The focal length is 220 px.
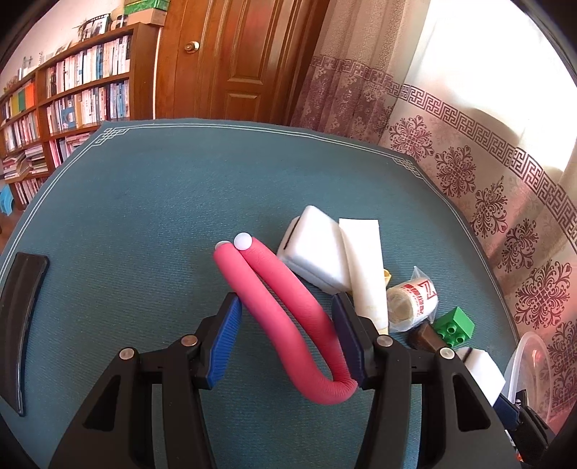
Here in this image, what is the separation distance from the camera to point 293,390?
0.122 meters

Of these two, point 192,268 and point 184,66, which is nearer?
point 192,268

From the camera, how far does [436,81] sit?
0.333m

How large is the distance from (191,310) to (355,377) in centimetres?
12.0

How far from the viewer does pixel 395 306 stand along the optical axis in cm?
15.5

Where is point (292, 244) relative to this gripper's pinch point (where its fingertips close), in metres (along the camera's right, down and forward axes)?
(0.005, -0.033, 0.022)

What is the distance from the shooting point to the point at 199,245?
18.4cm

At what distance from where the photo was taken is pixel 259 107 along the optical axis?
3.370ft

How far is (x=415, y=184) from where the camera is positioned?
38.4cm

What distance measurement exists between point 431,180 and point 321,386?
53.2 cm

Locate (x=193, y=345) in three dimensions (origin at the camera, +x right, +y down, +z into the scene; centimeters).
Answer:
(-3.5, 3.9, 7.2)

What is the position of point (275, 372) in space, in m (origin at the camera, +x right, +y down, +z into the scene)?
(-0.007, 0.087, 0.129)

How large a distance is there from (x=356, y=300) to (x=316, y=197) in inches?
5.87

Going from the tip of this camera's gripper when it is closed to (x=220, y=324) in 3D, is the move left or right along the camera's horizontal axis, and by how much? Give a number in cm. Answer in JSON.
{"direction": "left", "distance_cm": 2.7}

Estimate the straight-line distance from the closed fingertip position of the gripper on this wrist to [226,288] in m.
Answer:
0.056

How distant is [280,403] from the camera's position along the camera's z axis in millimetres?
114

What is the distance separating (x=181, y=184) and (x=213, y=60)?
1032 mm

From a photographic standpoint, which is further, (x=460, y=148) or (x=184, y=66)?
(x=184, y=66)

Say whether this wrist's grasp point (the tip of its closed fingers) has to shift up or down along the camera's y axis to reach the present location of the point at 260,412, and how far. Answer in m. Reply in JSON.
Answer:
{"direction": "down", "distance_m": 0.073}

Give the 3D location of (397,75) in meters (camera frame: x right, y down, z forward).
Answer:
(0.327, -0.480, 0.443)

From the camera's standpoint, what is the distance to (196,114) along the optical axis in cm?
98.2

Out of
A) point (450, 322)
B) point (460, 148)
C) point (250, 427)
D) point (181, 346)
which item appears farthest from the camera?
point (460, 148)

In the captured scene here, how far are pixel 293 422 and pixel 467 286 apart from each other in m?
0.272

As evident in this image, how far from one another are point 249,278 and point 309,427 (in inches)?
4.24

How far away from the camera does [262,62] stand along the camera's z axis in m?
0.843

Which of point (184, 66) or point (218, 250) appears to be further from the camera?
point (184, 66)

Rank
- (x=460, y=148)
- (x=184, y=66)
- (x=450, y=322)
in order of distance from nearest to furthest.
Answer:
(x=450, y=322) < (x=460, y=148) < (x=184, y=66)
